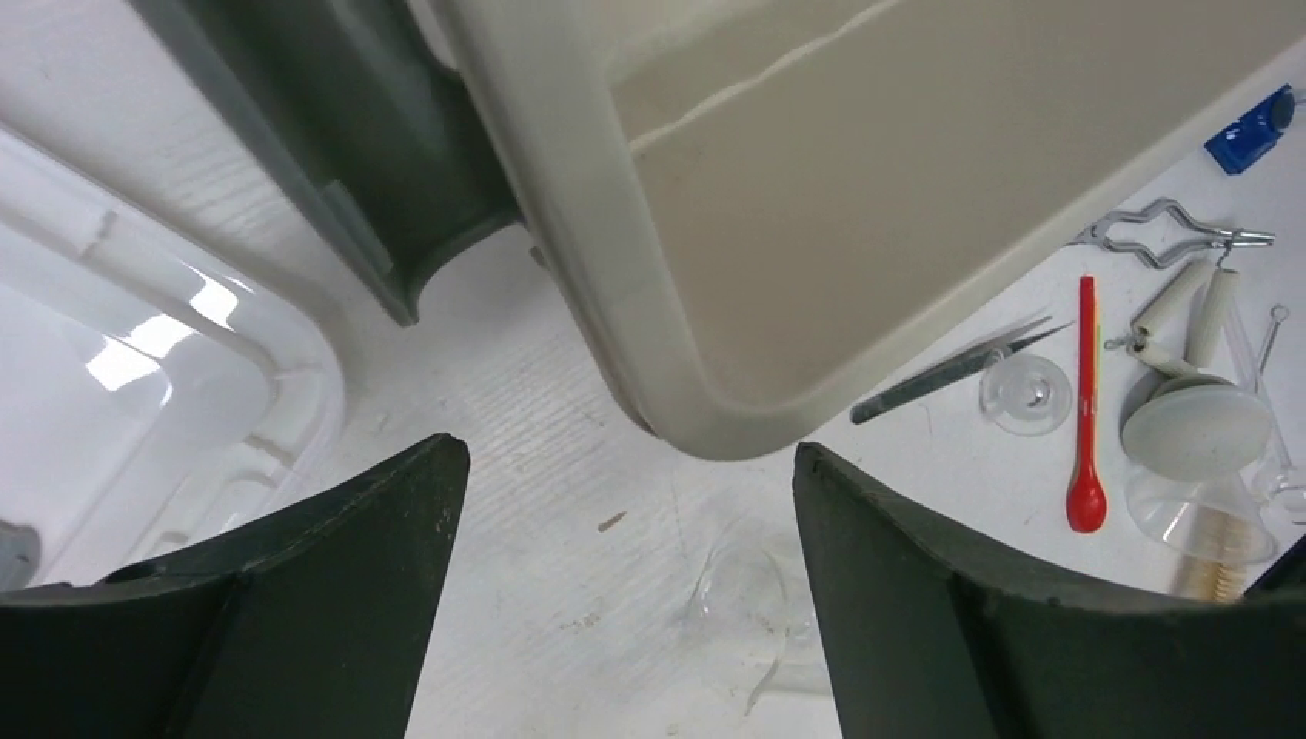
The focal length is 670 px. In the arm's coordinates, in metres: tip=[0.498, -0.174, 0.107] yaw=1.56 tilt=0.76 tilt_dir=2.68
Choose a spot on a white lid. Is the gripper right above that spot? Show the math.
White lid: at (174, 391)
Spot straight below the gripper: (536, 372)
Offset right in the image: about -0.106 m
Offset up in the image: about 0.004 m
Image right, in the arm's axes = (cos(yaw), sin(yaw)) = (cos(1.56), sin(1.56)) = (0.011, 1.000)
Image up, in the arm's axes = (-sin(yaw), cos(yaw)) = (-1.000, 0.011)
Move = offset right * image right + offset up * image up = -0.106 * (0.011, 1.000) + 0.004 * (-1.000, 0.011) = (-0.005, -0.106) m
New position = tip + move = (0.498, -0.174) + (-0.005, -0.106) = (0.493, -0.280) m
Length of the move = sqrt((-0.005)^2 + (-0.106)^2) = 0.106 m
Lined up (within 0.02 m)? 0.106 >= 0.02, so no
